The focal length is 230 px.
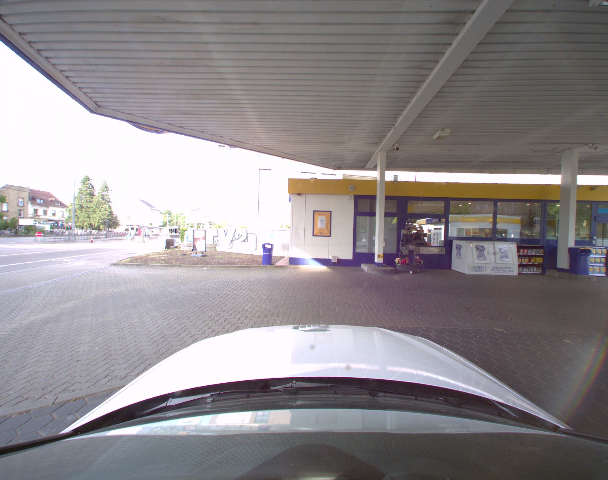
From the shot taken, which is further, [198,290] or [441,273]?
[441,273]

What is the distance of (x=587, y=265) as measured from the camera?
864 centimetres

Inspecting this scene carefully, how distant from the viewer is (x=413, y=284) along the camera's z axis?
6.63 meters

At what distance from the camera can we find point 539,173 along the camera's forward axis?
10529 millimetres

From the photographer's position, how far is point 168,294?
19.1 ft

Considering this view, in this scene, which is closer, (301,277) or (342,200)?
(301,277)

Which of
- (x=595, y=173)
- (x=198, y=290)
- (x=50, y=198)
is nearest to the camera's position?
(x=198, y=290)

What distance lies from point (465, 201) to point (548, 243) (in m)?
3.38

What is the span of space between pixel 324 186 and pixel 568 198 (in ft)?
28.8

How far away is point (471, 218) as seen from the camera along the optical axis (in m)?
14.1

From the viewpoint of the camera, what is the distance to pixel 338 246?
9.34 meters

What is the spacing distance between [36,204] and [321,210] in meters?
94.0

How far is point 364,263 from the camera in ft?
30.3

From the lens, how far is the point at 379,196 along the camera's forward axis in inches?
329

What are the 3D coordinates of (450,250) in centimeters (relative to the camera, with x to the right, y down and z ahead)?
(574, 47, 921)

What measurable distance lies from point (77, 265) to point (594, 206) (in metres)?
23.4

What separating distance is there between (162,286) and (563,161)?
14.4 m

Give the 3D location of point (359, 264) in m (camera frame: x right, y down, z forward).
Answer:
(2.11, 1.06, 9.30)

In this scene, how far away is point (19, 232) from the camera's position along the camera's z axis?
39.2 m

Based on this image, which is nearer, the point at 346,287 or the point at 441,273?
the point at 346,287

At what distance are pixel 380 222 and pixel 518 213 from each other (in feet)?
36.6

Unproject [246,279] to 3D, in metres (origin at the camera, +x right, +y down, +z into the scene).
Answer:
(-1.99, 1.30, 7.35)

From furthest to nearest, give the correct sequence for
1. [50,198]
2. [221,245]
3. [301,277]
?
[50,198], [221,245], [301,277]
